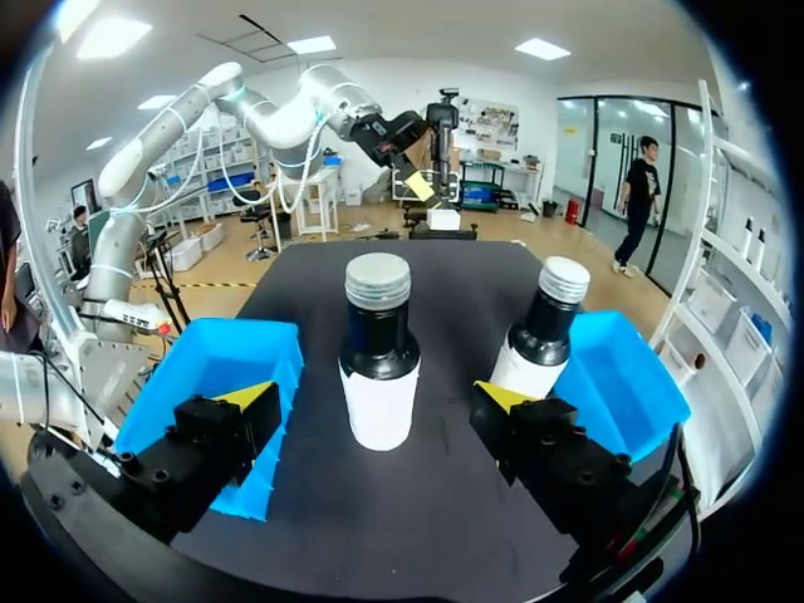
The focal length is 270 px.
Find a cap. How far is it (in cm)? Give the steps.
Position in the image: (378, 277)
Edges: (346, 282), (410, 282)
Apparent size = 410 - 346 = 64 px
True size ≈ 3.7 cm
Distance from the camera = focal length · true size / apparent size = 270 · 3.7 / 64 = 15.6 cm
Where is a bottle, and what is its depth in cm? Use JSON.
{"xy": [381, 358], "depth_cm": 17.0}
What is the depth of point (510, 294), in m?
0.49
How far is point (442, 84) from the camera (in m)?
3.12
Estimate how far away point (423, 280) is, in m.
0.54
